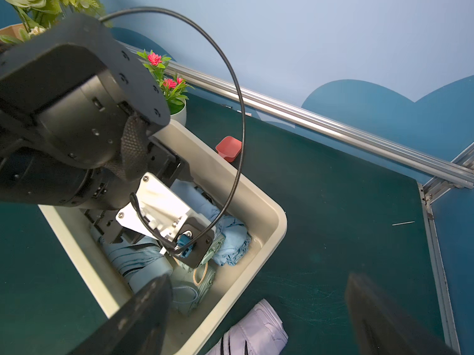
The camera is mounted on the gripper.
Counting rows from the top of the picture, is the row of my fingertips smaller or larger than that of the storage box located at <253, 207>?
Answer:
larger
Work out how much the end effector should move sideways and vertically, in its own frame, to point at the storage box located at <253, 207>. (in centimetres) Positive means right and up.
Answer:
-1.1, -11.6
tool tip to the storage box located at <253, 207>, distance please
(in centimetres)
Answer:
25.4
